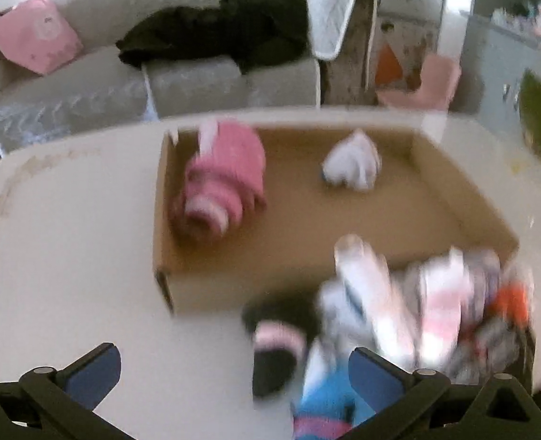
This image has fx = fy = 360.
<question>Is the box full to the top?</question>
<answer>No, it's mostly empty.</answer>
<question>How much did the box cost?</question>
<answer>Can't tell from the photo.</answer>
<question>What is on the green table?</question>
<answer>The table is white, not green; it holds a box and soft items.</answer>
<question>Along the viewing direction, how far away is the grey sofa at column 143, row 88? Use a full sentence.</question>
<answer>From the lens, the grey sofa at column 143, row 88 is about 103.4 cm away.</answer>
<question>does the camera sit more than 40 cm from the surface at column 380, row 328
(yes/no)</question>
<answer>No.</answer>
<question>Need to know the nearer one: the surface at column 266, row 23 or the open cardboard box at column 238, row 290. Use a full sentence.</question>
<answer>Between the surface at column 266, row 23 and the open cardboard box at column 238, row 290, the one more in the foreground is the open cardboard box at column 238, row 290.</answer>
